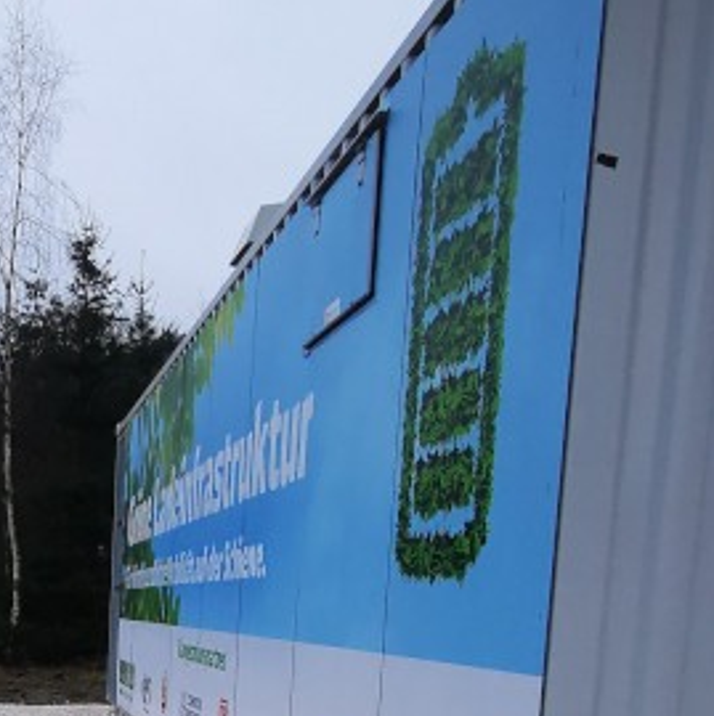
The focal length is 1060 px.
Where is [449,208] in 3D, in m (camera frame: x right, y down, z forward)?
(0.29, -0.48, 3.49)

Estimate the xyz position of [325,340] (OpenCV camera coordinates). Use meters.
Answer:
(-0.15, -0.07, 4.62)

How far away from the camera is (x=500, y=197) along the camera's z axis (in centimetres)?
313

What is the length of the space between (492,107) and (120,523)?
30.8 feet

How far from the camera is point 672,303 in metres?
2.72

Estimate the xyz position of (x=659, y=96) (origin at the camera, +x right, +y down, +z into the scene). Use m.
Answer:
(0.73, -0.64, 2.70)

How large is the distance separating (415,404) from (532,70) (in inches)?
45.4

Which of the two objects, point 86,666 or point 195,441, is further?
point 86,666

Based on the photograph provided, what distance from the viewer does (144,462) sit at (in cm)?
1006

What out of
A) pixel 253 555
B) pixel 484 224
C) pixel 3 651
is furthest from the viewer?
pixel 3 651

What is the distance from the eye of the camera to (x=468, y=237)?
10.9 feet

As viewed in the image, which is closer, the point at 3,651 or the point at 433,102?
the point at 433,102

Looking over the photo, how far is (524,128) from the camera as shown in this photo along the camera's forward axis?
304 cm

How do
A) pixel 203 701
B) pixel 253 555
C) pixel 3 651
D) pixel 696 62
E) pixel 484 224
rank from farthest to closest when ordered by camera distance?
pixel 3 651, pixel 203 701, pixel 253 555, pixel 484 224, pixel 696 62

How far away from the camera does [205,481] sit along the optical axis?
7076 millimetres

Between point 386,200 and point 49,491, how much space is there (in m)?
18.9

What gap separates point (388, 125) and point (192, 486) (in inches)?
160

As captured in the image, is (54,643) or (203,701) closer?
(203,701)

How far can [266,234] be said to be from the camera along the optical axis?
5919 millimetres

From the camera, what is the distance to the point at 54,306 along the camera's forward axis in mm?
24933

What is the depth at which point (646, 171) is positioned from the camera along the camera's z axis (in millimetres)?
2706

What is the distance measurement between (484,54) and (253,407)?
9.63 feet

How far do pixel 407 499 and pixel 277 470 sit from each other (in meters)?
1.74
